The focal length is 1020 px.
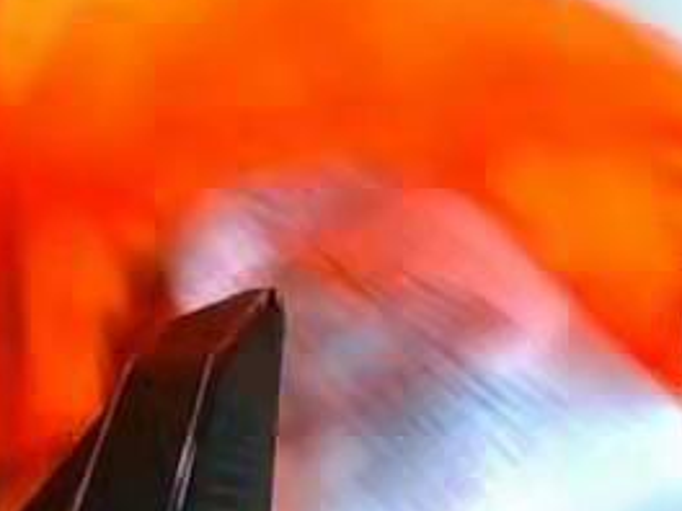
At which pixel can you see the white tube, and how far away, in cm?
[427, 460], 12.3 cm

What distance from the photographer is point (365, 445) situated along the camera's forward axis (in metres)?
0.12

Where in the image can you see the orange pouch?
(427, 101)

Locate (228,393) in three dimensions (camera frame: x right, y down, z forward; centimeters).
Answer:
(-0.9, 1.1, 8.1)

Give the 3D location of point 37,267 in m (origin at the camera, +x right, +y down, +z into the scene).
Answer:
(-0.039, 0.001, 0.135)

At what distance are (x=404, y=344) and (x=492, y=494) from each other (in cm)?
2.2

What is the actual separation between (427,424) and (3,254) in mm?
59

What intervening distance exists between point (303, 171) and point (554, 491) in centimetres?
5.4

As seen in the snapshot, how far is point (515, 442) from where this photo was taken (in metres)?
0.12

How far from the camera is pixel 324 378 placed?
0.13 m

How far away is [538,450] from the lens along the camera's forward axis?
12.3 centimetres

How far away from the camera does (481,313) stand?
13.3 centimetres

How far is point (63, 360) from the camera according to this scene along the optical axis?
0.436 feet

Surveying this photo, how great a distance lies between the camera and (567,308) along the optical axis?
135mm

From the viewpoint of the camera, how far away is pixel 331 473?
0.12m
